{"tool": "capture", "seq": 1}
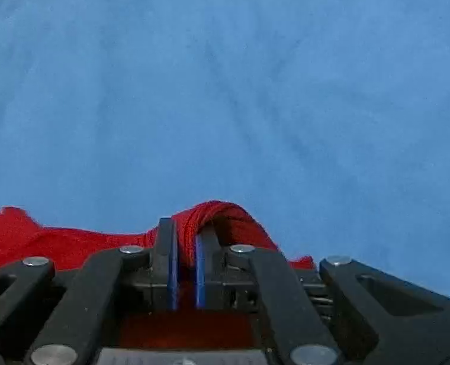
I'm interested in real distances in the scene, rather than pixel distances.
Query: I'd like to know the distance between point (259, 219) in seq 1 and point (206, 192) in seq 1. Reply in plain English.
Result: Straight-line distance, point (259, 219) in seq 1 to point (206, 192) in seq 1: 4.0 cm.
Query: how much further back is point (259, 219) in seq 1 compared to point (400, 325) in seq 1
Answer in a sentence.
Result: The extra depth of point (259, 219) in seq 1 over point (400, 325) in seq 1 is 19.0 cm.
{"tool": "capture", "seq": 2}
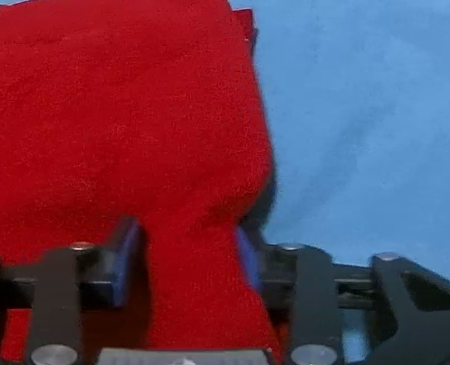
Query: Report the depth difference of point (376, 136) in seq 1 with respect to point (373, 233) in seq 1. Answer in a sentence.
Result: The offset in depth of point (376, 136) in seq 1 relative to point (373, 233) in seq 1 is 4.6 cm.
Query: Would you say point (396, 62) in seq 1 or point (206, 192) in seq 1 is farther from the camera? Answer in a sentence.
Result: Between point (396, 62) in seq 1 and point (206, 192) in seq 1, the one lying at greater depth is point (396, 62) in seq 1.
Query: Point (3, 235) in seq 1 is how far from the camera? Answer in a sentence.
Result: The range from the camera to point (3, 235) in seq 1 is 27.2 cm.
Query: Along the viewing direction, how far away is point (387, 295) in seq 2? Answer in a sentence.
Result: Along the camera's viewing axis, point (387, 295) in seq 2 is 8.0 cm out.
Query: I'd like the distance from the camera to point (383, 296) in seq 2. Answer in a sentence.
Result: The depth of point (383, 296) in seq 2 is 8.2 cm.
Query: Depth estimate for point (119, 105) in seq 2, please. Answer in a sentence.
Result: The range from the camera to point (119, 105) in seq 2 is 17.0 cm.
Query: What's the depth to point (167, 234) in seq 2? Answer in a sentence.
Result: Seen from the camera, point (167, 234) in seq 2 lies at a depth of 13.2 cm.
